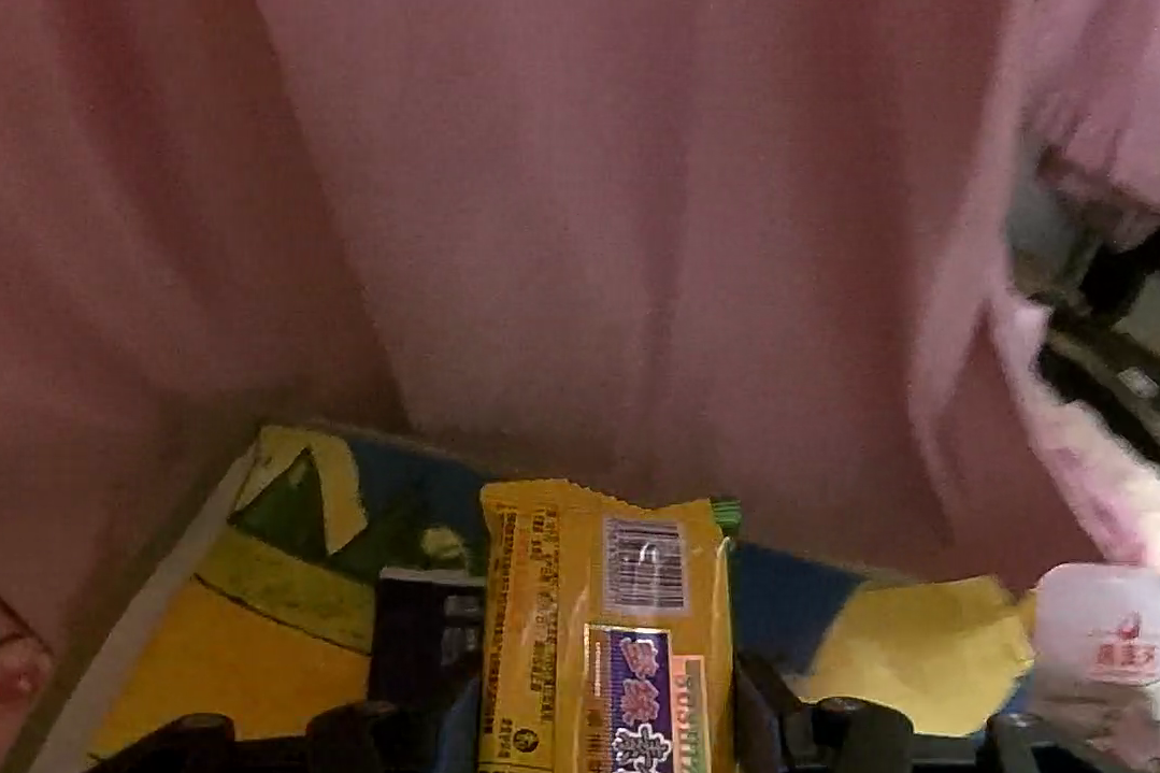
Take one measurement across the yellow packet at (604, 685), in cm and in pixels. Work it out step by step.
True size: about 4.1 cm
Opposite edges: (485, 683), (729, 689)
Size in the image = sqrt((729 - 485)^2 + (689 - 683)^2) = 244 px
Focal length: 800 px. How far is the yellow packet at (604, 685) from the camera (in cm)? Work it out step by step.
Distance from the camera = focal length * true size / size in the image = 800 * 4.1 / 244 = 13.4 cm
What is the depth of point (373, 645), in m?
0.282
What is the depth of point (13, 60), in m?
0.180
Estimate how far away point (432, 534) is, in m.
0.330
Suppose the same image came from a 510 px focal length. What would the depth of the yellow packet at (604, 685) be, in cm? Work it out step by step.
Distance from the camera = focal length * true size / size in the image = 510 * 4.1 / 244 = 8.6 cm
